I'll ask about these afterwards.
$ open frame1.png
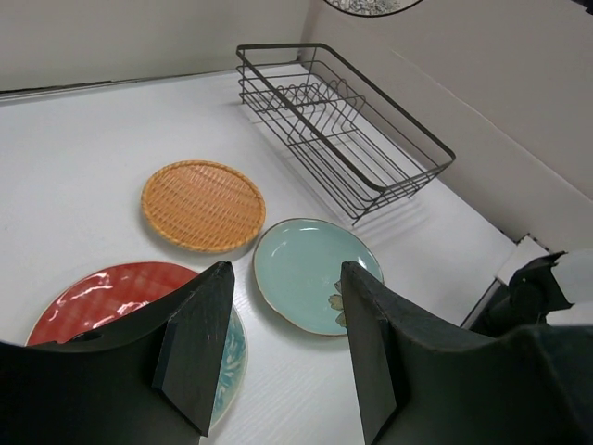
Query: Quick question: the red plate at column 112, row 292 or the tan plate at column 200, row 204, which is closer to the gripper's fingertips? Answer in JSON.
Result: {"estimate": "red plate"}
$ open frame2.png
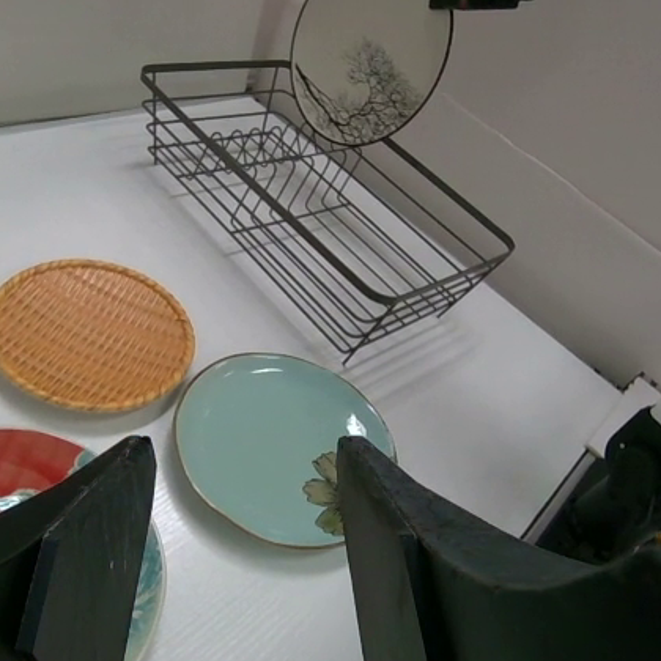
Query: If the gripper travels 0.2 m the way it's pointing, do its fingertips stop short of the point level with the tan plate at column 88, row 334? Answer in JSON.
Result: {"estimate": true}
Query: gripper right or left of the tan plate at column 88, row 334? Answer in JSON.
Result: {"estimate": "right"}
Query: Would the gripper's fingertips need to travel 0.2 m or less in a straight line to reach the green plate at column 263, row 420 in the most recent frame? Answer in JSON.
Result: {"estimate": false}
